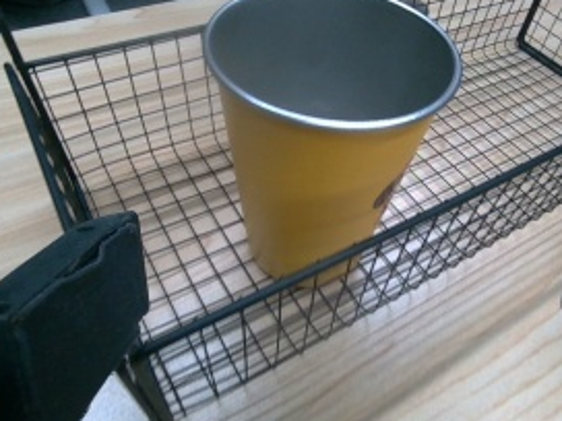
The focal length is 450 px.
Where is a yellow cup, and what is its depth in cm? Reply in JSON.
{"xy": [335, 65], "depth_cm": 19.7}
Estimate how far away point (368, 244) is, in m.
0.140
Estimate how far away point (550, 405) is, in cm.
19.2
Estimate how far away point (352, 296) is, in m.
0.216
